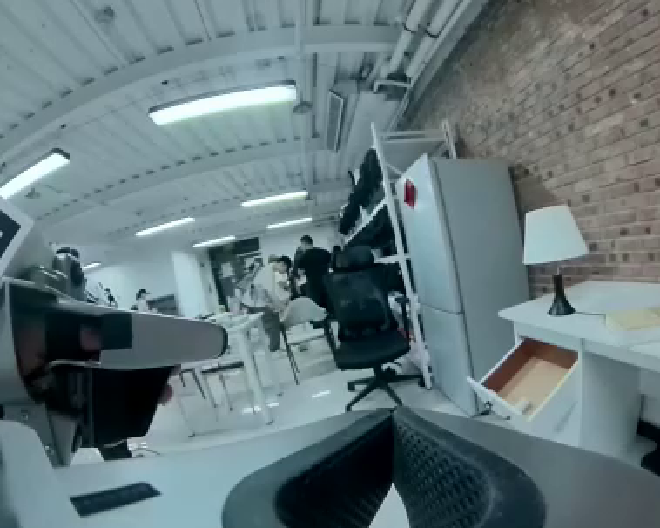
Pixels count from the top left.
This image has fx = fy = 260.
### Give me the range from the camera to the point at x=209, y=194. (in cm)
461.2

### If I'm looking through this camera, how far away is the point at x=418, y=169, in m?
1.329

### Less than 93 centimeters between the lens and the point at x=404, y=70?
No

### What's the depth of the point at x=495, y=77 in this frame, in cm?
125.2

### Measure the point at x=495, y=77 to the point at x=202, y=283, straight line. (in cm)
509.7

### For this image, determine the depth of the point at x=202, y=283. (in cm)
483.0

